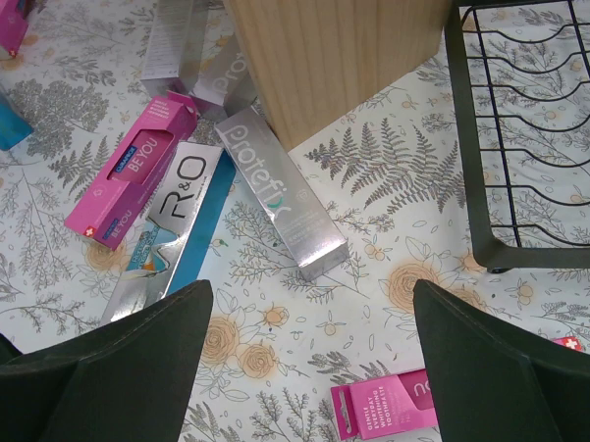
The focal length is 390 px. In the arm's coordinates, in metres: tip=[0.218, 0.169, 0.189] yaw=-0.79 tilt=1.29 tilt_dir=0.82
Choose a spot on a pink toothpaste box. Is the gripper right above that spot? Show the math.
Pink toothpaste box: at (393, 407)
Going straight down, the gripper lands at: (343, 350)
Error right in the picture ≈ 0.036 m
Error up in the picture ≈ -0.042 m
Picture right, in the arm's axes = (cos(yaw), sin(yaw)) = (cos(-0.79), sin(-0.79)) = (0.704, -0.710)
Picture up, in the arm's axes = (-sin(yaw), cos(yaw)) = (0.710, 0.704)
Move = error right × picture right + error up × picture up = 0.036 × (0.704, -0.710) + (-0.042) × (0.710, 0.704) = (-0.004, -0.055) m
Goal = tip + move = (0.218, 0.169) + (-0.004, -0.055) = (0.214, 0.114) m
Length of the move = √((-0.004)² + (-0.055)²) = 0.055 m
Lined up (within 0.02 m)? 0.055 ≥ 0.02, so no
